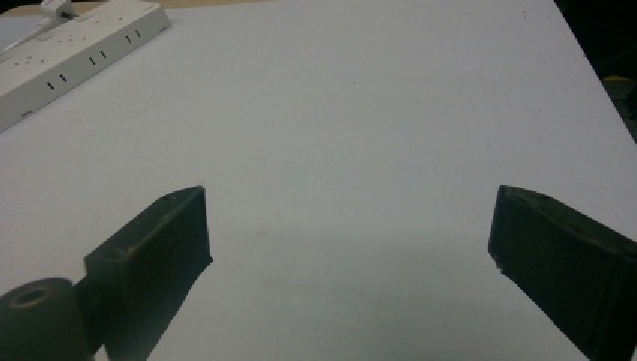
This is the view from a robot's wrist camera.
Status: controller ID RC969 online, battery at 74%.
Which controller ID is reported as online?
The controller ID reported as online is RC969.
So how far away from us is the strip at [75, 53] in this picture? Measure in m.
~0.298 meters
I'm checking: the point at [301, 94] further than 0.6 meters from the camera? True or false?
False
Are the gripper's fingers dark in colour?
Yes, both fingers are dark.
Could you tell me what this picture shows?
It shows a mostly bare, pale tabletop seen between two dark gripper fingers, with part of a white object running along the upper left.
